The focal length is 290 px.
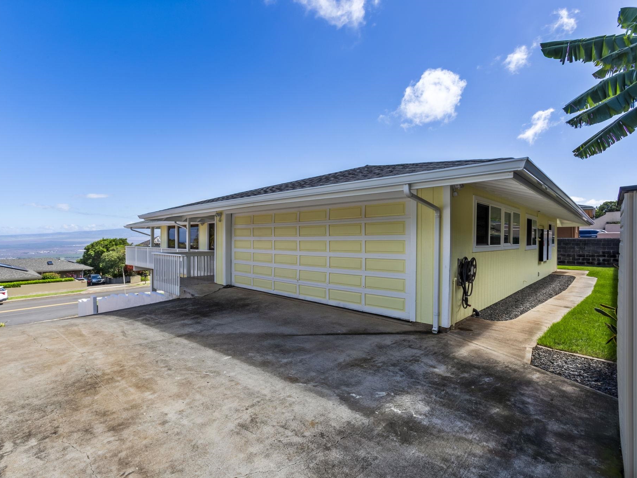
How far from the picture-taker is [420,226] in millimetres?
5359

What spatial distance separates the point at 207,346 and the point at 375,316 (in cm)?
320

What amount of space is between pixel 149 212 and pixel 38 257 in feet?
177

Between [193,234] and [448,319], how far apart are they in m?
12.2

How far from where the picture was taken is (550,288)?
9.89 m

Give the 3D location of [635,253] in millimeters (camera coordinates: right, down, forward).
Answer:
(1829, 81, 1764)

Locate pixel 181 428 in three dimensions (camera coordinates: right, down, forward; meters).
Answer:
(-1.13, 1.56, 2.39)

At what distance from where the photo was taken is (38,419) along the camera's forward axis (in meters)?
2.49

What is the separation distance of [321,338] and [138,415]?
8.90ft

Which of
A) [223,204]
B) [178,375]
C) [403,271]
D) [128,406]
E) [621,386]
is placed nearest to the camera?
[621,386]

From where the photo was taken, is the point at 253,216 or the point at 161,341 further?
the point at 253,216

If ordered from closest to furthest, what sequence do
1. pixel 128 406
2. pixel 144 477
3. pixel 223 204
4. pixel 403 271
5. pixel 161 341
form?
1. pixel 144 477
2. pixel 128 406
3. pixel 161 341
4. pixel 403 271
5. pixel 223 204

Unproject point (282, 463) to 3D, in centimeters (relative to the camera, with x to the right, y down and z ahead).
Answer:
(-25, 155, 203)

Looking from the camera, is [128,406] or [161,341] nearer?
[128,406]

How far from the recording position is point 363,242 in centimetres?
623

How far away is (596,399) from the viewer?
3005 millimetres

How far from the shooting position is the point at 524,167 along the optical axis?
12.0 ft

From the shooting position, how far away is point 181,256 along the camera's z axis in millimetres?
9385

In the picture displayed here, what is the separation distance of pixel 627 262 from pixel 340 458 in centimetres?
224

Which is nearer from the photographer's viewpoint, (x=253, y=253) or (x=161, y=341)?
(x=161, y=341)

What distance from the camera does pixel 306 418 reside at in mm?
2572

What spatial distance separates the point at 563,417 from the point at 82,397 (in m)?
4.54

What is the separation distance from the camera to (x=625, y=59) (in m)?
4.72
